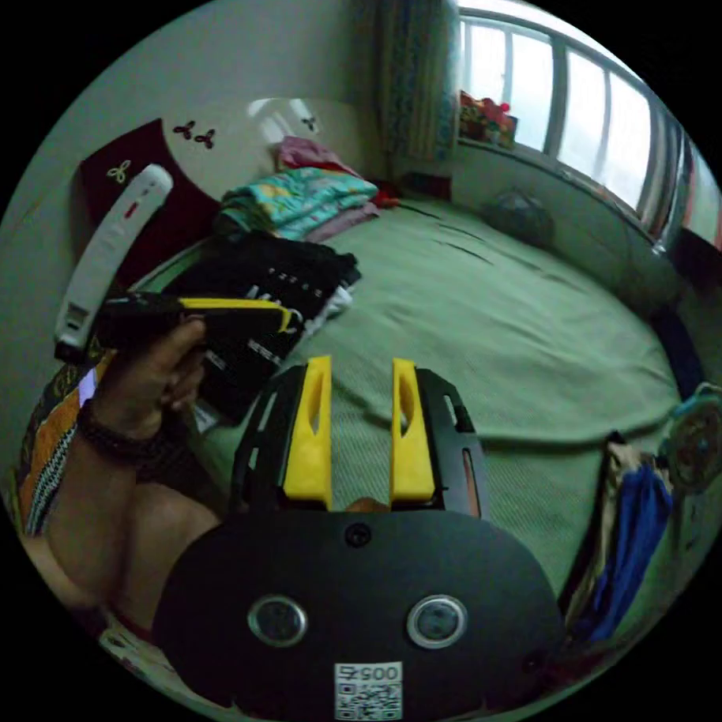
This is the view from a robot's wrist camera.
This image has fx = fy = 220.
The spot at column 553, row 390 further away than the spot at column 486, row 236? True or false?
False
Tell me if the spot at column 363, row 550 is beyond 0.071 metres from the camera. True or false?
False
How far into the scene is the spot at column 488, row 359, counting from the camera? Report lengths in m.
That's 0.363 metres.
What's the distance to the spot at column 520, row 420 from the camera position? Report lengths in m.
The depth is 0.287 metres.
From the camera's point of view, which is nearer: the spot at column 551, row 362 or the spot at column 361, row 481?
the spot at column 361, row 481
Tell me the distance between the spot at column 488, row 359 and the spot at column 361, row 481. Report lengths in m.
About 0.300 metres apart.
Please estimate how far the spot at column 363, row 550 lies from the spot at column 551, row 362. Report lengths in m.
~0.505 metres
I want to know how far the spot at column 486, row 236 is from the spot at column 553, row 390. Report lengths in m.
Approximately 0.783 metres.
